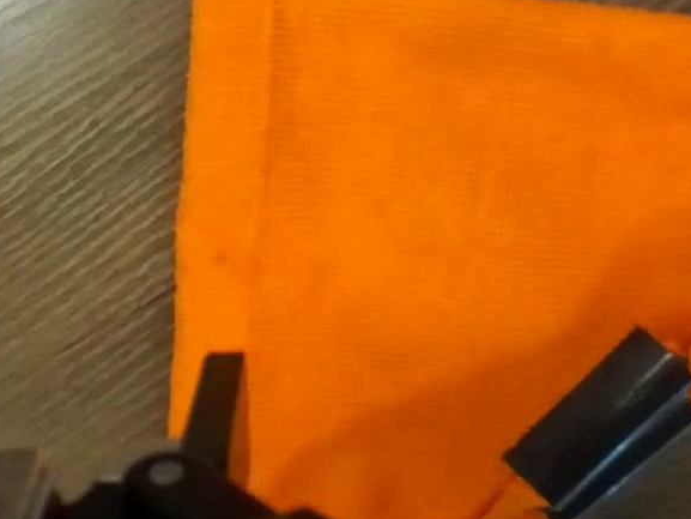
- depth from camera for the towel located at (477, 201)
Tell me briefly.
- About 23.4 cm.
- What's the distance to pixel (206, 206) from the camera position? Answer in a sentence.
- I'd estimate 22.9 cm.
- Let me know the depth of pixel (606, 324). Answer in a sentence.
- I'd say 24.4 cm.
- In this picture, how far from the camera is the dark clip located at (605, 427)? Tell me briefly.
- Looks like 23.5 cm.
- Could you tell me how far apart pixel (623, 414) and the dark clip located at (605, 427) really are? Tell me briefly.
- Just about 0.6 cm.
